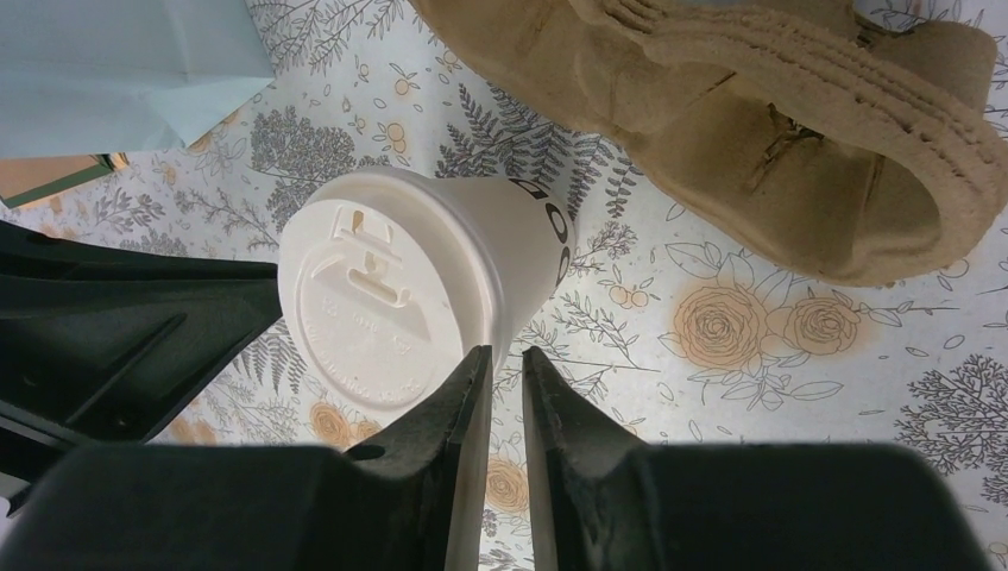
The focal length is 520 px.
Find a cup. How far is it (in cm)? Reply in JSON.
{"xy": [424, 261], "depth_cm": 14.5}
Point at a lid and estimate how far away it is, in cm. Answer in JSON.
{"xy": [369, 314], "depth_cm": 16.5}
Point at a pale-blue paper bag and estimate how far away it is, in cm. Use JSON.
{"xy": [127, 71], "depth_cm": 24.6}
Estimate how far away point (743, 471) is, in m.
0.033
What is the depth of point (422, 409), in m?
0.096
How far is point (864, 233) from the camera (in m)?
0.158
